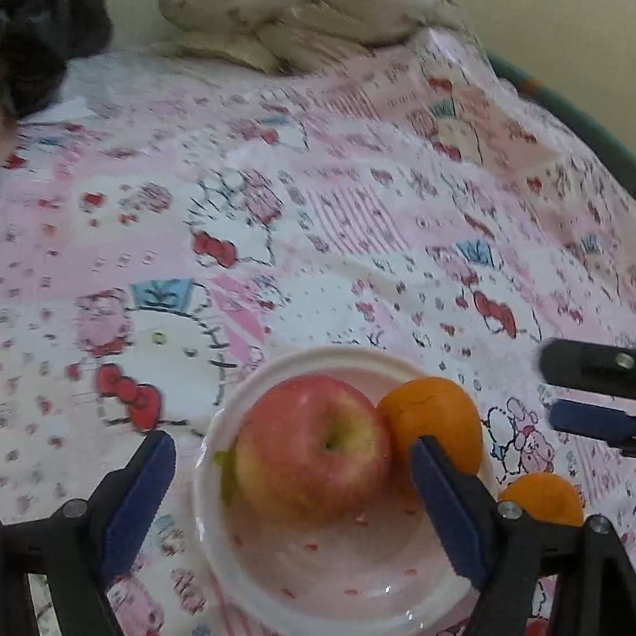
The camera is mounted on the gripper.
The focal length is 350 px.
If the orange at <431, 421> is handed over to where the apple sits, which way does it travel in the image, left or right?
Answer:
Left
To help someone find the orange at <431, 421>, should I tell them to look right of the apple in the image?
Answer:
Yes
